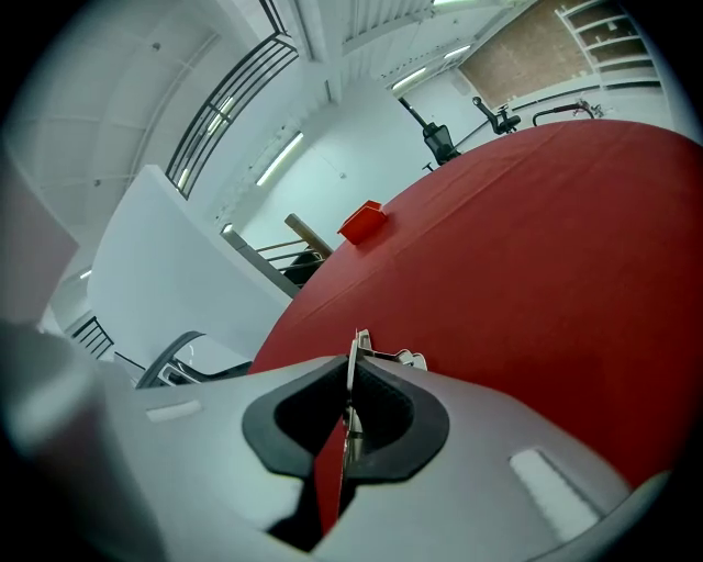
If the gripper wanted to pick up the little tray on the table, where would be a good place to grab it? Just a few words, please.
By one of its rim edges
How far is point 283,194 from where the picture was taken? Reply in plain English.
Point 283,194 sits about 3.14 metres away.
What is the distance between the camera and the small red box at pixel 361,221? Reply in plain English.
0.46 metres from the camera.
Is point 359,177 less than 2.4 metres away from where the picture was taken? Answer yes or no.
No
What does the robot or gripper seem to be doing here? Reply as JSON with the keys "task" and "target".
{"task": "gripping or handling an object at the table", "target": "small shiny metallic item between the jaws"}
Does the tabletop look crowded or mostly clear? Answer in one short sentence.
The tabletop is mostly clear.
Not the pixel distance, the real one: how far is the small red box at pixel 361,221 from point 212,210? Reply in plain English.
About 3.35 metres apart.
